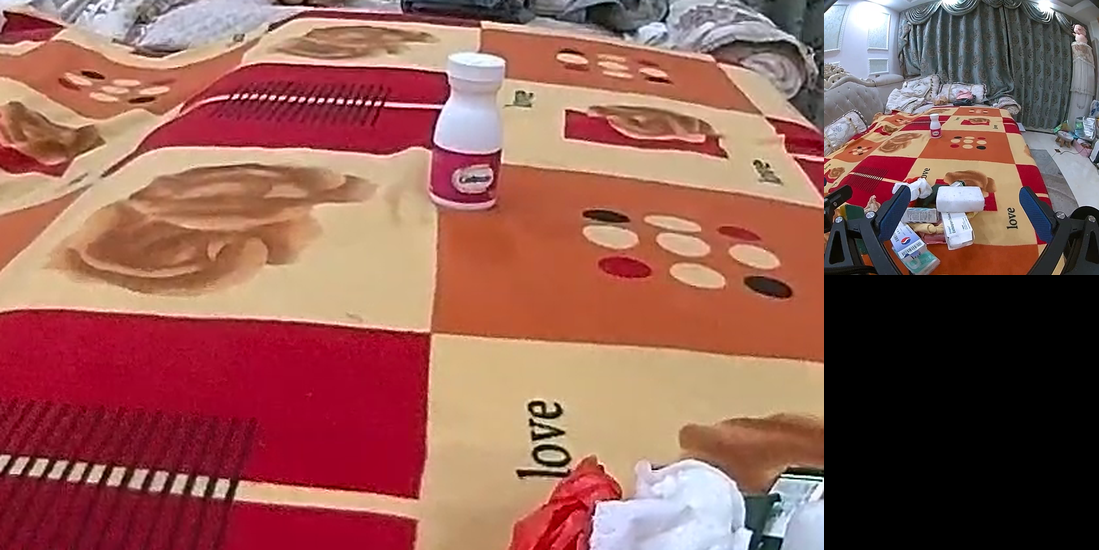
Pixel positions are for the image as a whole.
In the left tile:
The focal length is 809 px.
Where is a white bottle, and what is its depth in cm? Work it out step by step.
Location: (471, 131)
Opposite edges: (462, 209), (472, 52)
Apparent span = sqrt((472 - 462)^2 + (209 - 52)^2) = 157 px
Actual span: about 11.2 cm
Depth = focal length * actual span / apparent span = 809 * 11.2 / 157 = 57.7 cm
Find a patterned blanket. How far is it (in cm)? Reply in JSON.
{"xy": [187, 351], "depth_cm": 40.5}
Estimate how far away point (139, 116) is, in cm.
84.5
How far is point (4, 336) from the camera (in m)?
0.403
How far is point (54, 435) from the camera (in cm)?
34.3
